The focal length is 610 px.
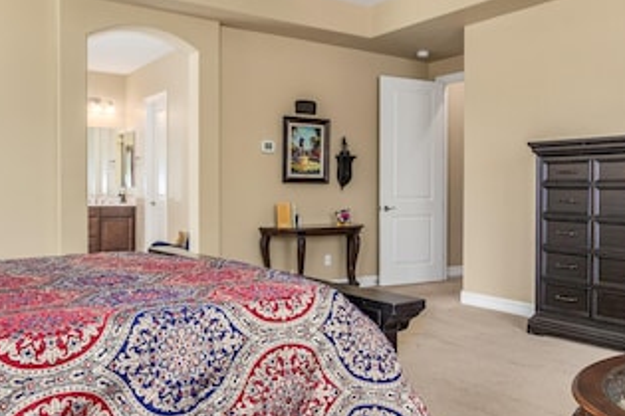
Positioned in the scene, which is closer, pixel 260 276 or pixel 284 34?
pixel 260 276

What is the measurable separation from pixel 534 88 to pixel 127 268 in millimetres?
3871

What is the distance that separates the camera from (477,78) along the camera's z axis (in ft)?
18.0

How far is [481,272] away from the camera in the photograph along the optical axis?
5552mm

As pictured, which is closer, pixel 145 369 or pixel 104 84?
pixel 145 369

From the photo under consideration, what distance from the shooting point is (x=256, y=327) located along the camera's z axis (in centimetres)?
165

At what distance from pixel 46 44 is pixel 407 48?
358 cm

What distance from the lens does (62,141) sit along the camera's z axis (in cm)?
458

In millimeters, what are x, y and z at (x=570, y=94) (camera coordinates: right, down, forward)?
(2005, -890, 4795)

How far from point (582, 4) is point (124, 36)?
4.23 meters

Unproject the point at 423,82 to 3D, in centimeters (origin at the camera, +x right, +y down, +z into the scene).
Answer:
(121, -137, 669)

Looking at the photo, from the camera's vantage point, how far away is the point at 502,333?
450cm

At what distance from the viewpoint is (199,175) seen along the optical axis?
5326 mm

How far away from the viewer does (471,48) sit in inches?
219

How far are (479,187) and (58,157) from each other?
11.6 ft

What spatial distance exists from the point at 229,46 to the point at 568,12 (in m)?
2.88

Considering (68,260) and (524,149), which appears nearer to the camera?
(68,260)

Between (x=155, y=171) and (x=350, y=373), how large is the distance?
5.85 meters

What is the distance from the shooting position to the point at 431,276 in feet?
22.5

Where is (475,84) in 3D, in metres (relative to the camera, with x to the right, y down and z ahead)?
(1.46, -1.11, 5.51)

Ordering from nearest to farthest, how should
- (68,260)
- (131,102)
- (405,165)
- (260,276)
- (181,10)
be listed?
(260,276) → (68,260) → (181,10) → (405,165) → (131,102)

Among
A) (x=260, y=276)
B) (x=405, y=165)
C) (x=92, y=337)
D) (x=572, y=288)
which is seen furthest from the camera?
(x=405, y=165)

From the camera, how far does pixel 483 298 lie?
5.52 metres
